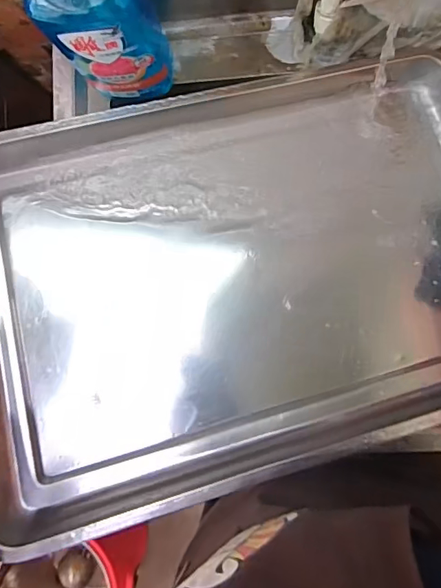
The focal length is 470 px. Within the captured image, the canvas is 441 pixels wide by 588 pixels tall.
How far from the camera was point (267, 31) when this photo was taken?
0.585m

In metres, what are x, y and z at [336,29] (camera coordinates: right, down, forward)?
(0.143, -0.326, 0.533)

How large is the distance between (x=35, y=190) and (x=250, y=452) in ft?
1.176

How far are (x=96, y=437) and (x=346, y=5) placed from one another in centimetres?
54.6

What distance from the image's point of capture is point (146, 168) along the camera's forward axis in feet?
1.725

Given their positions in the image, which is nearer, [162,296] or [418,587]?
[418,587]

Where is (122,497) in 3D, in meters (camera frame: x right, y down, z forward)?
(-0.093, 0.189, 0.485)

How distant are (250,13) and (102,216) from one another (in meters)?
0.338

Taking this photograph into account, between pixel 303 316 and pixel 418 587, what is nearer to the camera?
pixel 418 587

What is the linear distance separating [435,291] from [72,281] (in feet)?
1.329

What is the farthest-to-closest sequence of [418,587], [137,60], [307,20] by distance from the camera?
[307,20], [137,60], [418,587]

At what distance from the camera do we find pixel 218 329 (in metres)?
0.530

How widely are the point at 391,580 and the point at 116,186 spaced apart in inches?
16.85

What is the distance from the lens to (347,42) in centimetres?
54.5

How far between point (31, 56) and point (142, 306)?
54.4cm

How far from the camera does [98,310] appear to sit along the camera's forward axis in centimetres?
51.8

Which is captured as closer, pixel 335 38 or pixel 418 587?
pixel 418 587

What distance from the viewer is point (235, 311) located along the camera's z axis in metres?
0.529

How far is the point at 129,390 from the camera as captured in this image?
52.3 cm

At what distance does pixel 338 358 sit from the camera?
0.523m

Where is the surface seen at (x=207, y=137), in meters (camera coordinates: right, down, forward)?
(-0.015, -0.182, 0.525)

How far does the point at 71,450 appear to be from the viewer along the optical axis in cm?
50.2

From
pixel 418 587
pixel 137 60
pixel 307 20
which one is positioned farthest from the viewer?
pixel 307 20
